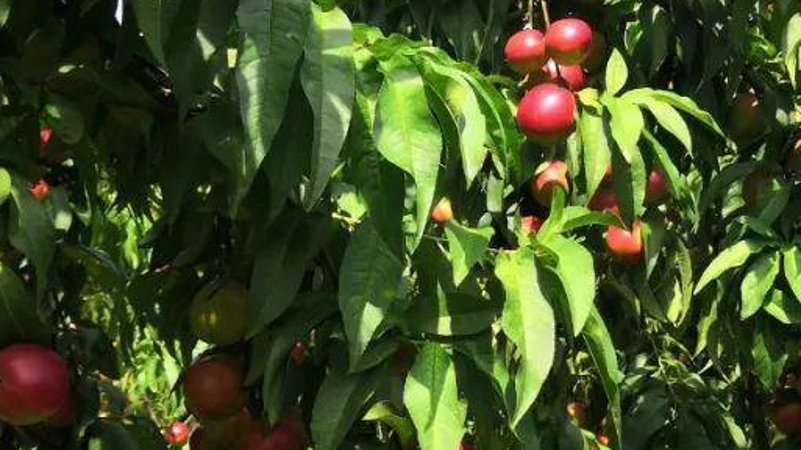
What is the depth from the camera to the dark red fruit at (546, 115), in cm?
174.0
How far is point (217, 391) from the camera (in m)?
1.210
